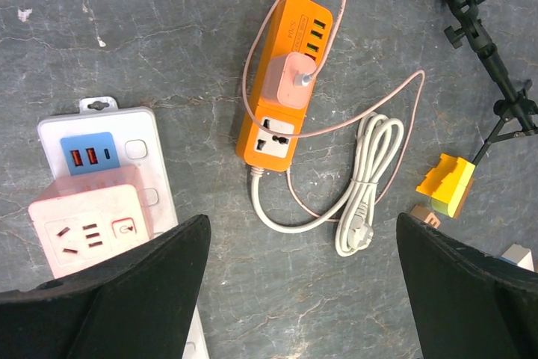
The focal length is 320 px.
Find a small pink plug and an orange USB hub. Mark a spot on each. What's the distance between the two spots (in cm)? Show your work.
Small pink plug: at (286, 90), depth ≈ 25.6 cm
Orange USB hub: at (302, 19), depth ≈ 28.9 cm
Difference in the image plane ≈ 7.5 cm
Depth difference = 28.9 - 25.6 = 3.3 cm
Total distance = sqrt(difference in the image plane^2 + depth difference^2) = sqrt(7.5^2 + 3.3^2) = 8.2 cm
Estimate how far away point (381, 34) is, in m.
0.365
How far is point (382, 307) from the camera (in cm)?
48.7
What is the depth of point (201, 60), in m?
0.290
